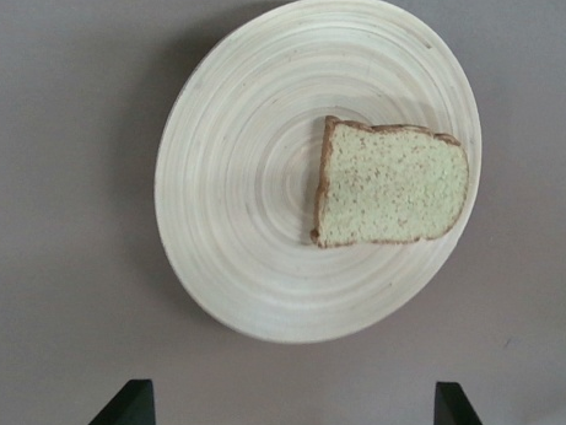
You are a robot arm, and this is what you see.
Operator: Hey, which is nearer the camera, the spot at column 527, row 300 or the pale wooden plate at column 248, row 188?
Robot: Should be the pale wooden plate at column 248, row 188.
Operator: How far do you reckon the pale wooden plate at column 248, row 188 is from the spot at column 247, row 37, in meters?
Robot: 0.124 metres or so.
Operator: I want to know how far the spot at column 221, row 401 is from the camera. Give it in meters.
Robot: It's roughly 0.491 metres from the lens.
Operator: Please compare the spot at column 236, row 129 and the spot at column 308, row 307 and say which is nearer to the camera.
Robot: I'd say the spot at column 236, row 129.
